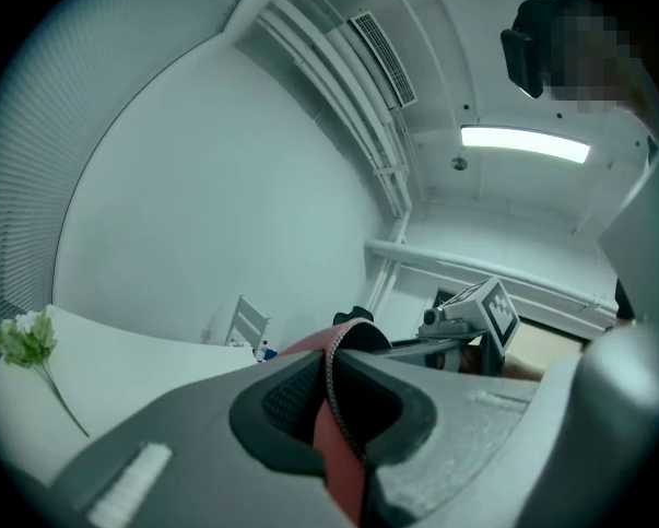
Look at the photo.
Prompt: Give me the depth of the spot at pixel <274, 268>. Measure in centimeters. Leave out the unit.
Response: 140

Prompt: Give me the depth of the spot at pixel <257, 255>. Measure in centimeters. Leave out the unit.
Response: 126

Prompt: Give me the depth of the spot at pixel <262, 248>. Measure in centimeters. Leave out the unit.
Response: 128

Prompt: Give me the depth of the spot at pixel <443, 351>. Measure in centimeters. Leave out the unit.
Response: 12

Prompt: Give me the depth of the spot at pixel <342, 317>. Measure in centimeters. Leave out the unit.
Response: 139

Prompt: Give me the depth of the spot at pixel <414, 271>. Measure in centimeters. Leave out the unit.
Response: 227

